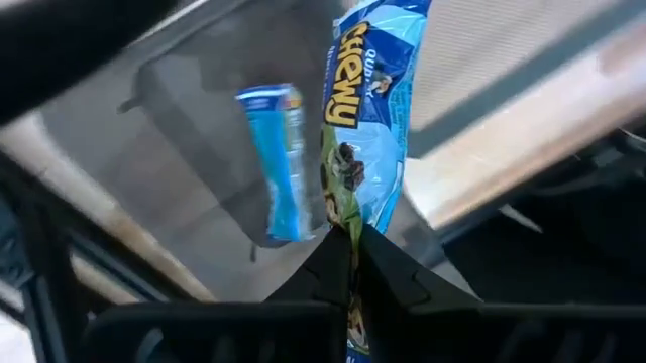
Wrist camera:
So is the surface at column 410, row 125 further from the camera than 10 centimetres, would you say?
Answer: Yep.
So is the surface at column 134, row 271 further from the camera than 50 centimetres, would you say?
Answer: Nope.
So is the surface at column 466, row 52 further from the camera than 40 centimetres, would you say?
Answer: Nope.
